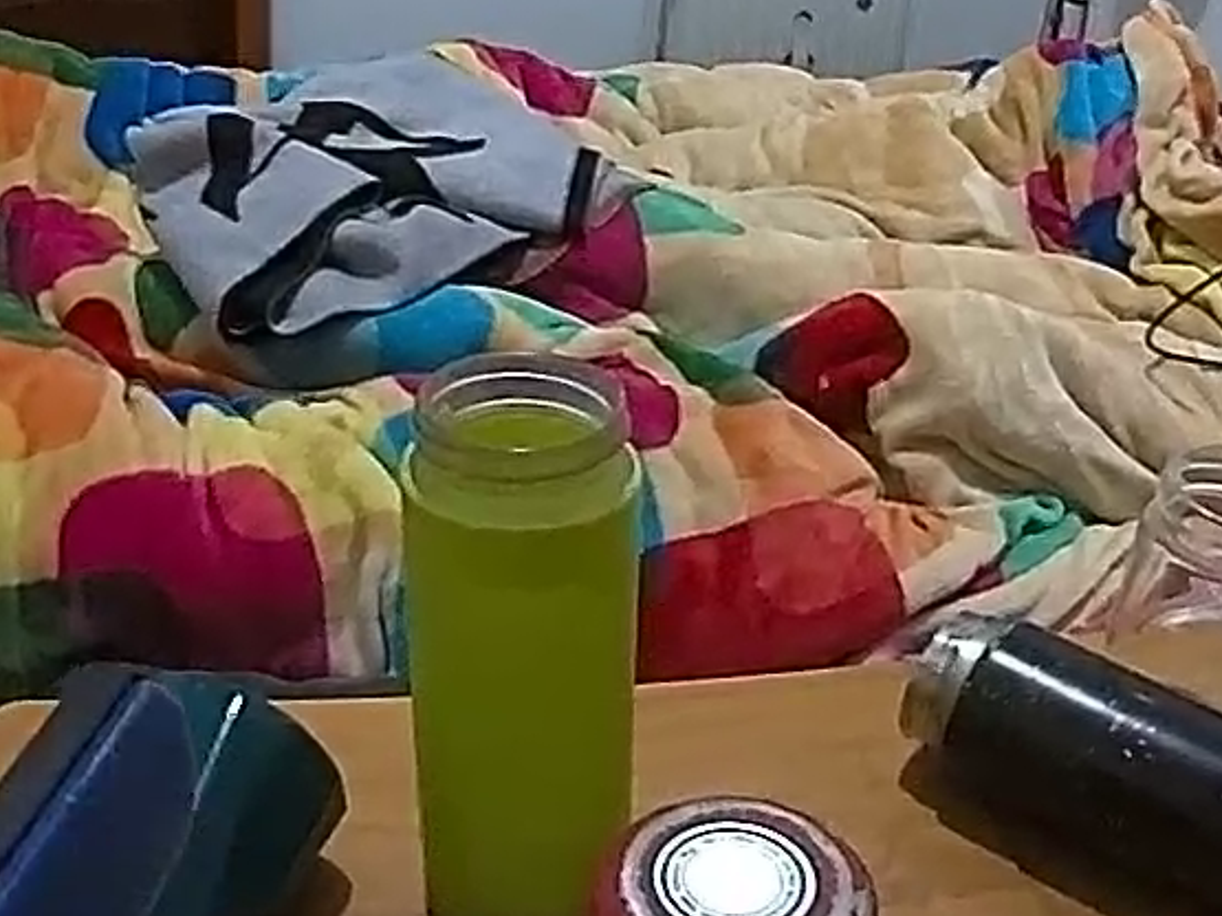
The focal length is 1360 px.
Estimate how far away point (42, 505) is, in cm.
59.7
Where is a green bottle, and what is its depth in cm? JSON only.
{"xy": [525, 661], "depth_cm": 33.2}
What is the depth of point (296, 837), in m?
0.363
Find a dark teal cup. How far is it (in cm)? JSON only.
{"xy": [243, 820], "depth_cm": 34.7}
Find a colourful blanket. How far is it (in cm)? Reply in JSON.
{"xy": [533, 280], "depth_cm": 93.0}
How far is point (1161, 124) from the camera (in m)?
1.128
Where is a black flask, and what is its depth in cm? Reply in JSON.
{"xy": [1132, 798], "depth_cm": 40.8}
